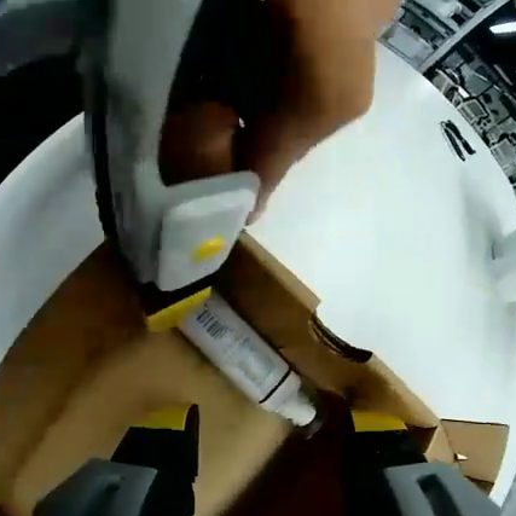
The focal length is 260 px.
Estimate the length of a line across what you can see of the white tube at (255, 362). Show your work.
True span ≈ 2.7 cm
Endpoints: (235, 383), (270, 348)
Span in the image = √((270 − 235)² + (383 − 348)²) = 49 px
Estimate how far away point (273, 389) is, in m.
0.135
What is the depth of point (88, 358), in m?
0.124
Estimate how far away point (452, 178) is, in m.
0.352
